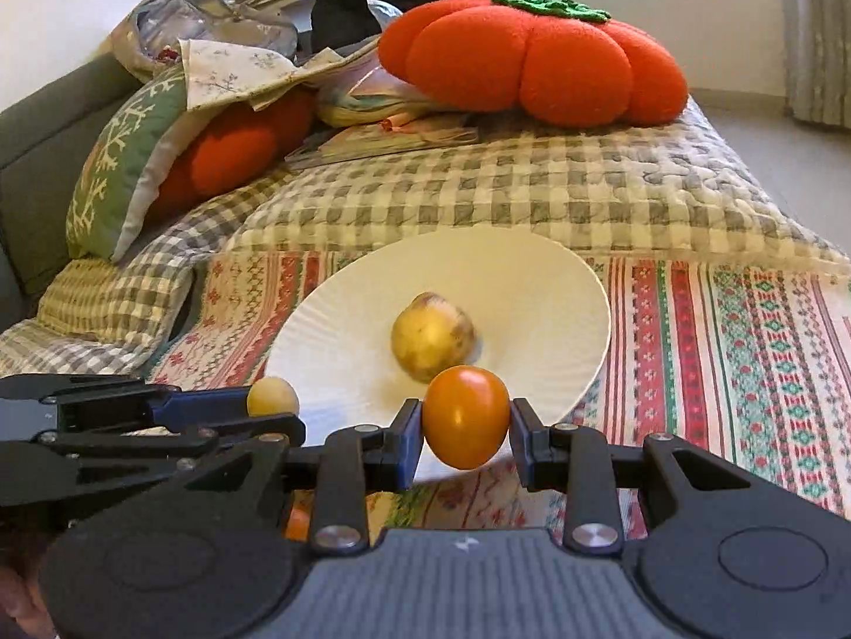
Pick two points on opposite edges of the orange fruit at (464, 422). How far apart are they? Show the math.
Real size ≈ 3.3 cm
Edge pixels: (457, 468), (473, 367)
Size in pixels = √((473 − 457)² + (468 − 367)²) = 102 px
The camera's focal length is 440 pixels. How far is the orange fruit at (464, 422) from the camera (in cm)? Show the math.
Depth = focal length × real size / size in pixels = 440 × 3.3 / 102 = 14.2 cm
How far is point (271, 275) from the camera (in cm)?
39.9
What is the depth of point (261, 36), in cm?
78.5
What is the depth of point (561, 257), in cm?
28.7
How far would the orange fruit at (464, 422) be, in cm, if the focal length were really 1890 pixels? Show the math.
Depth = focal length × real size / size in pixels = 1890 × 3.3 / 102 = 61.1 cm
